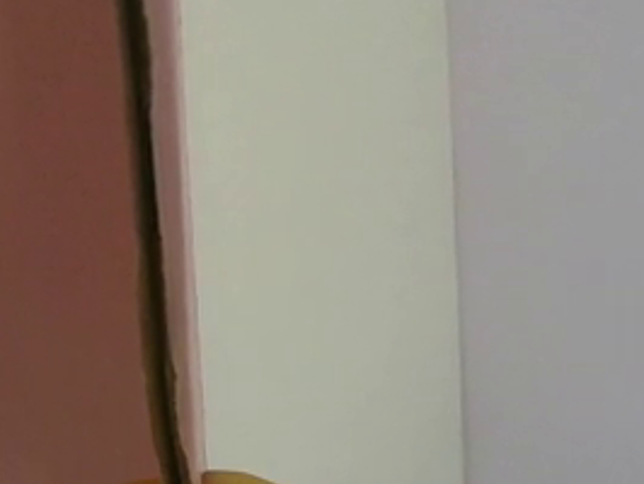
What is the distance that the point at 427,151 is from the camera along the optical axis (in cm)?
49.1

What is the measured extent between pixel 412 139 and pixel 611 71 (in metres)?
0.10

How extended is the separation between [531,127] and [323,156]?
0.16 metres

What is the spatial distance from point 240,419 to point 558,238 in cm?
23.4

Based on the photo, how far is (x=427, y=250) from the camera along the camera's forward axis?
50.1 centimetres

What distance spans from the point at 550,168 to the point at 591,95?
0.04m

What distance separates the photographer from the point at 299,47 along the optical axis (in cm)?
35.7

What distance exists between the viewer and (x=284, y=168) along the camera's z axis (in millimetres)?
355

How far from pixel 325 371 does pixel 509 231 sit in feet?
0.54

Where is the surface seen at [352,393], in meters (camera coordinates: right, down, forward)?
(0.012, 0.066, 0.428)

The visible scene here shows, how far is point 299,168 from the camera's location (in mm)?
365

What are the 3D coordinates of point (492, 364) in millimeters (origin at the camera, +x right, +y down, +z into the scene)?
(93, 67, 550)

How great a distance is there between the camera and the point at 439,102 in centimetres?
50.0

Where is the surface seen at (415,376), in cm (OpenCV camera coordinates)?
(4.6, 6.8, 50.0)

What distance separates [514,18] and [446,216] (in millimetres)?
111

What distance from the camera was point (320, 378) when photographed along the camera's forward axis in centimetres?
39.9

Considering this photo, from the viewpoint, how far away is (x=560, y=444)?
0.54m

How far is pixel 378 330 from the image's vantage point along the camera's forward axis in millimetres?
452
